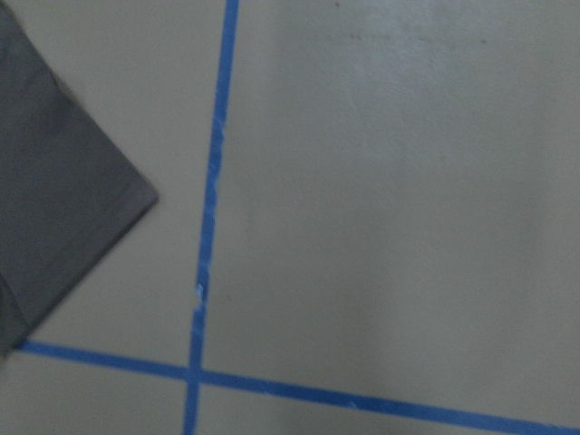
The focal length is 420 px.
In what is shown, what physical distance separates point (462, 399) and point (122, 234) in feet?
0.84

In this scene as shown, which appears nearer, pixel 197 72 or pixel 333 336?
pixel 333 336

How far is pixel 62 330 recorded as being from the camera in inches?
12.16

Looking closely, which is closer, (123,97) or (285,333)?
(285,333)

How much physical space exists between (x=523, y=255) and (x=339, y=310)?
0.400 ft

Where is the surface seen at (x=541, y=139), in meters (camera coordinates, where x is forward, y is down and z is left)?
(0.265, -0.049, -0.159)

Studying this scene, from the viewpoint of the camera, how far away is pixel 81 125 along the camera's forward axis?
0.31m

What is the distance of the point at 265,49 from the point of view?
294mm

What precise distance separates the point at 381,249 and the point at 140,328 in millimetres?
179

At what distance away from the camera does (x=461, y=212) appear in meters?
0.27

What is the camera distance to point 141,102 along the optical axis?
306 millimetres

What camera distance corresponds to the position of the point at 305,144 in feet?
0.94

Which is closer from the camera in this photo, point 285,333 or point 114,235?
point 285,333

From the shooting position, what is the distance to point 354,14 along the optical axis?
0.936 ft

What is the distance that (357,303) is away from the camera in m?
0.28

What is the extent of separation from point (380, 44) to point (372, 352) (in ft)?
0.68

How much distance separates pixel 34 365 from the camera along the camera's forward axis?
1.020 feet

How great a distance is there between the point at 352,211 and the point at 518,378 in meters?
0.15

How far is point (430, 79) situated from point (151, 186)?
8.11 inches

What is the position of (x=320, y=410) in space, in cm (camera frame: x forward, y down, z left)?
(28.0, 13.0, -1.9)

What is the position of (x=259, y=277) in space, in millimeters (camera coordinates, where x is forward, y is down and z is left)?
(288, 42, 22)
